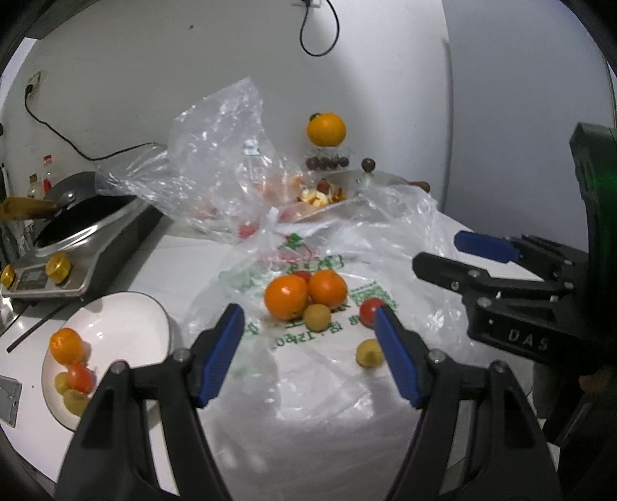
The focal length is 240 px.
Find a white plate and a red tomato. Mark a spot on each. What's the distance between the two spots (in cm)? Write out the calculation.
White plate: at (123, 326), depth ≈ 19.5 cm
Red tomato: at (367, 308), depth ≈ 20.9 cm
Offset in the image plane ≈ 26.4 cm
Depth offset = 20.9 - 19.5 = 1.4 cm
Total distance = √(offset in the image plane² + depth offset²) = √(26.4² + 1.4²) = 26.4 cm
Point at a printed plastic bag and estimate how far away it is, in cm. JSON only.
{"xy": [299, 423], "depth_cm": 13.2}
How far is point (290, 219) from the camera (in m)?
0.303
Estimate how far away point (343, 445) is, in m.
0.115
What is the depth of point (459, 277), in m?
0.111
